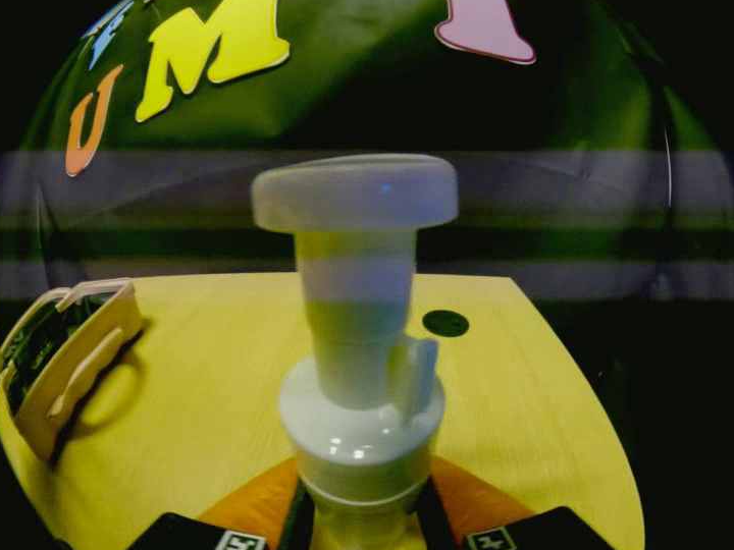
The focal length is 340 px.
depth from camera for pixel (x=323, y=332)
About 72 mm.
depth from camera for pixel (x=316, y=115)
About 482 mm.
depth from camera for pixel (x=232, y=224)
About 597 mm.
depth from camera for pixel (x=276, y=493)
About 89 mm.
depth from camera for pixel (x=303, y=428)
About 77 mm.
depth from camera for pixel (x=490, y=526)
About 66 mm.
